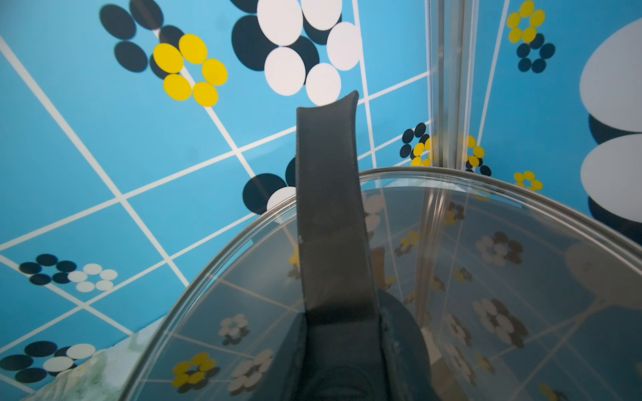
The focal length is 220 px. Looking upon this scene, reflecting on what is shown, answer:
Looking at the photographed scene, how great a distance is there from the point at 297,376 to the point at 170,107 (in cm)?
24.2

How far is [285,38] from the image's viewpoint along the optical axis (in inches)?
8.93

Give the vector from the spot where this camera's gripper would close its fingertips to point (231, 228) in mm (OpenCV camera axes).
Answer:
(-136, -11, 202)

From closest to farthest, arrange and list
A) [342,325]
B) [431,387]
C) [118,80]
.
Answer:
[431,387] → [342,325] → [118,80]

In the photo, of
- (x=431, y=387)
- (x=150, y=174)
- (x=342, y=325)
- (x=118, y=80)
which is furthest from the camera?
(x=150, y=174)

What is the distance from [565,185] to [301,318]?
32.4cm

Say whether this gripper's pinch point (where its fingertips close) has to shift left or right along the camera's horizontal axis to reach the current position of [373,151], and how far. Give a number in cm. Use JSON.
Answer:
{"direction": "right", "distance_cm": 6.0}

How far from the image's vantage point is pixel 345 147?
0.11 metres

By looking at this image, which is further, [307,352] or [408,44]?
[408,44]

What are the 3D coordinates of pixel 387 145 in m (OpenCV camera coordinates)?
(0.083, -0.072, 0.342)

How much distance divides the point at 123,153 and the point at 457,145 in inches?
16.56

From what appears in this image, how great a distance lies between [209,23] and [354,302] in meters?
0.24

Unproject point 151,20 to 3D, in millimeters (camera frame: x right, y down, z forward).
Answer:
(-150, -134, 183)

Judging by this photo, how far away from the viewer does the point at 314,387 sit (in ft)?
0.24

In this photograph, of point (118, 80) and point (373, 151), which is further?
point (373, 151)

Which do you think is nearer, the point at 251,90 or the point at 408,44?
the point at 251,90

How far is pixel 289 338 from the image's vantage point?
7.7cm

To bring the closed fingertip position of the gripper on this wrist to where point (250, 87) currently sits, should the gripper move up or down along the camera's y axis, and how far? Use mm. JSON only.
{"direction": "up", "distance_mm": 157}

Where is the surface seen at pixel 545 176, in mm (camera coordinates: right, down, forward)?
(252, -22, 266)

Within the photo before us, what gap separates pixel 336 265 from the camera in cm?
9.1

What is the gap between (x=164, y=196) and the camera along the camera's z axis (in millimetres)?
247

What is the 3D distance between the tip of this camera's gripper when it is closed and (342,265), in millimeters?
25

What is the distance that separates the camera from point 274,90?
0.802 ft

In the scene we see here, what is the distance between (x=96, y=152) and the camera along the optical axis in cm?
20.6

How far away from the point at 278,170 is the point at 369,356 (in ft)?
0.79

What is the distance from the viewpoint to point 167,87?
20.6 centimetres

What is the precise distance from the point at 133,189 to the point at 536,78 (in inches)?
17.01
